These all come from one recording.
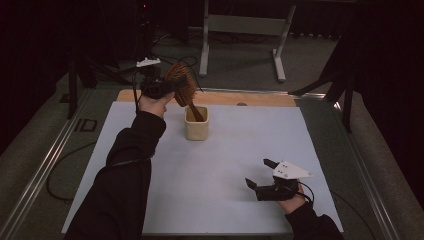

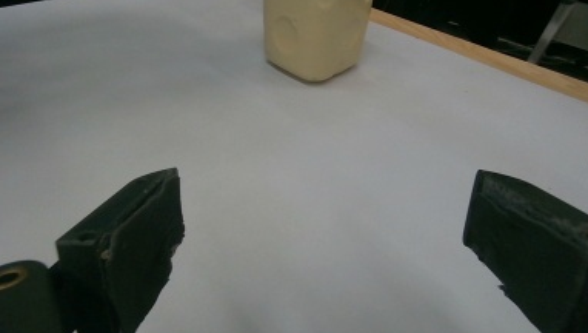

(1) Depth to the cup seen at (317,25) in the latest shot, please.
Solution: 279 millimetres
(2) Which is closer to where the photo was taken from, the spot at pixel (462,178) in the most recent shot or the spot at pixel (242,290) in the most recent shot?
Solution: the spot at pixel (242,290) in the most recent shot
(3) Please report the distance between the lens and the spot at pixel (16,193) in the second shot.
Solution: 213 millimetres
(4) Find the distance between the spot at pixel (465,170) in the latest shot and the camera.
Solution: 249 millimetres
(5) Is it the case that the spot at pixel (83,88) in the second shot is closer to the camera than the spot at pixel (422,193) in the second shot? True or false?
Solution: false
